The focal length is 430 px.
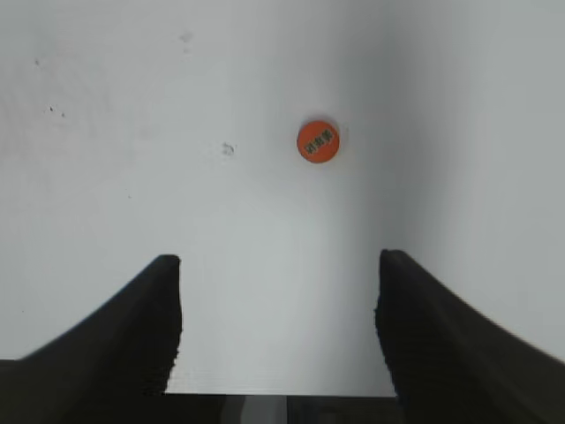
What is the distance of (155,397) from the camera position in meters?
0.10

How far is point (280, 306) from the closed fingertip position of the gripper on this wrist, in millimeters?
207

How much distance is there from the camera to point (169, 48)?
0.31 meters

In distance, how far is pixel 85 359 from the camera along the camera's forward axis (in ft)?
0.24

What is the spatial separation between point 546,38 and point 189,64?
9.43 inches

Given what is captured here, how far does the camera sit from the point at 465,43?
0.29m

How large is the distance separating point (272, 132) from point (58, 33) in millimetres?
168

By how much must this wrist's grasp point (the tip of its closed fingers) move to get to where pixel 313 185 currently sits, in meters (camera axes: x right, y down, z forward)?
(0.022, -0.033, 0.187)

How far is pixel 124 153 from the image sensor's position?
12.46 inches

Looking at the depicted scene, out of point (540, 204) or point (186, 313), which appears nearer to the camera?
point (540, 204)

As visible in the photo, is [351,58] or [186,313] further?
[186,313]

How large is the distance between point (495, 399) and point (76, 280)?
33.0cm

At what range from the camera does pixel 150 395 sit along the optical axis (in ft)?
0.32

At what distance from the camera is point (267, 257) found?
317 mm

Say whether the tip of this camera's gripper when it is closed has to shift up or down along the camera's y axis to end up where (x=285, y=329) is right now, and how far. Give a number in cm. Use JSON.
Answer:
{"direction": "down", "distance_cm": 7.3}

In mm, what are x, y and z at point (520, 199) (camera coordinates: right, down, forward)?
(161, 2, 298)

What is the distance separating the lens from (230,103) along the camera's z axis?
0.31 metres

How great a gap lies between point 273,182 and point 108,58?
0.15m

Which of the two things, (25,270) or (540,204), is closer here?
(540,204)

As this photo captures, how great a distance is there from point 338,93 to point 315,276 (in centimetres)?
13.1

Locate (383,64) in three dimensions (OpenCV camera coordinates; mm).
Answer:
(67, -89, 295)

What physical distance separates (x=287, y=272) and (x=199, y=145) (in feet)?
0.37

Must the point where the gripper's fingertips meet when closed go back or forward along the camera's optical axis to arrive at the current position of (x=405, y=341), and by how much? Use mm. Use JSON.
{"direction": "back", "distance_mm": 22}

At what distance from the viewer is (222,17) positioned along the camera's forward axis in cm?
30.0

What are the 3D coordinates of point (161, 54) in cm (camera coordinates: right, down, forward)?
(-8.7, -10.0, 30.7)
